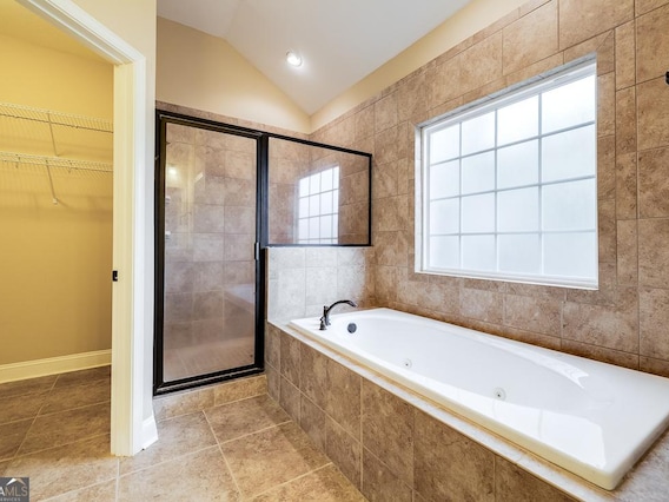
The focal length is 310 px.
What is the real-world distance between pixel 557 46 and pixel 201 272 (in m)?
2.54

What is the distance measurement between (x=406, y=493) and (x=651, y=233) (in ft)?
4.77

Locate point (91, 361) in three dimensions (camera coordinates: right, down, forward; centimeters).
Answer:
(-212, 96, 265)

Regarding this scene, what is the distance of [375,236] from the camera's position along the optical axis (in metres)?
2.74

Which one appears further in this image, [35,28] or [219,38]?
[219,38]

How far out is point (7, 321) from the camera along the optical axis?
2373 mm

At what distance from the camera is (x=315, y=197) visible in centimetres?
295

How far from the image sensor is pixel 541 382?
4.66ft

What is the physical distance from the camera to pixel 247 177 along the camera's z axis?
2309 mm

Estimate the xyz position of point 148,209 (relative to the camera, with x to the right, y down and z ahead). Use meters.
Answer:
(-1.01, -0.23, 1.65)

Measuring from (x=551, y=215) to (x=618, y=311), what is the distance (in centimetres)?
60

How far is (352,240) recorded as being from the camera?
2.81 meters

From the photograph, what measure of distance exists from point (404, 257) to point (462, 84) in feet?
4.17

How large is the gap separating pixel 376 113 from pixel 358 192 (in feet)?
2.29

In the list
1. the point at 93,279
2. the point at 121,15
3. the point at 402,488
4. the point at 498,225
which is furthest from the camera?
the point at 93,279

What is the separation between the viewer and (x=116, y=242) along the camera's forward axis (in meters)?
1.56

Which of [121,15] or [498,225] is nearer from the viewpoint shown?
[121,15]

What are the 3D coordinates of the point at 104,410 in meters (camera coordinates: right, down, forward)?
(-1.49, 1.03, 1.96)

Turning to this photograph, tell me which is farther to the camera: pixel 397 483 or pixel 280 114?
pixel 280 114

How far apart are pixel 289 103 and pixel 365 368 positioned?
122 inches

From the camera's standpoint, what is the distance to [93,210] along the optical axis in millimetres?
2677

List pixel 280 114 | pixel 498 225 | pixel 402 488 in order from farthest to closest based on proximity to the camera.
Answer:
pixel 280 114
pixel 498 225
pixel 402 488

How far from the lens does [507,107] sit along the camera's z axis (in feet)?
6.46
